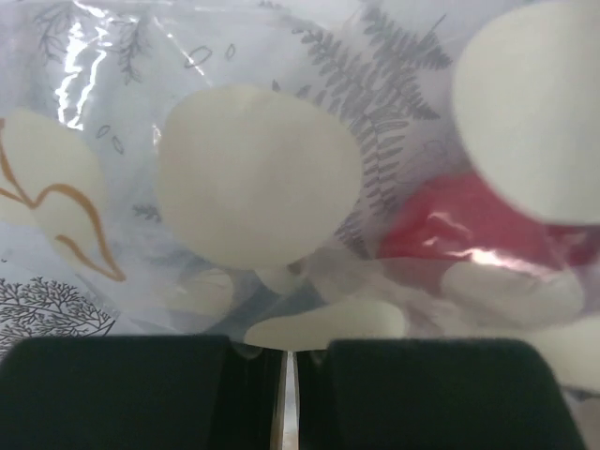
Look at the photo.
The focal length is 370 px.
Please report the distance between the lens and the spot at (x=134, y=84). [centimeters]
10.0 centimeters
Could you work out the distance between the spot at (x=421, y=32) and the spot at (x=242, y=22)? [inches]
2.4 inches
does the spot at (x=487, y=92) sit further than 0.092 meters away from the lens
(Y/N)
Y
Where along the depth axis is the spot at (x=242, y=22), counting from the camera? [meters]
0.101 meters
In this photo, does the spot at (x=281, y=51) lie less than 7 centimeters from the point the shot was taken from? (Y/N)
N
